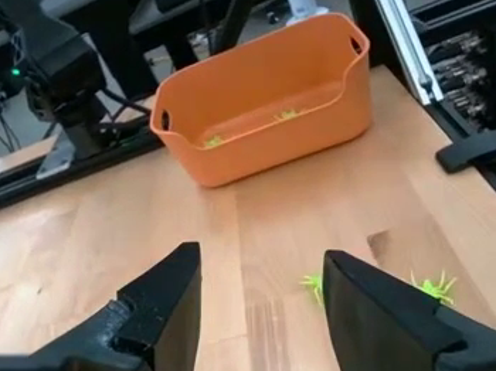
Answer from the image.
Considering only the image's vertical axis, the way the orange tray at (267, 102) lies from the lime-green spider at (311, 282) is up.
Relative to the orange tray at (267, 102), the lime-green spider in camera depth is closer.
